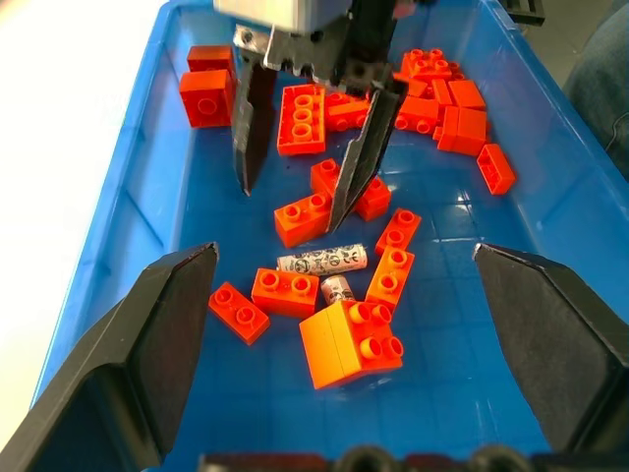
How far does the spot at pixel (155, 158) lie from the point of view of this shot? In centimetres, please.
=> 21.0 cm, roughly.
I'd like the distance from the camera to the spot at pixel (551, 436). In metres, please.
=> 0.072 m, roughly.
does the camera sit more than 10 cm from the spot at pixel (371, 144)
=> yes
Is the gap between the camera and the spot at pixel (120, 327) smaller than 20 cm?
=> yes
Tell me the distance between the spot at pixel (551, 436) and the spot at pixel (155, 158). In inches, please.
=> The distance is about 8.1 in.
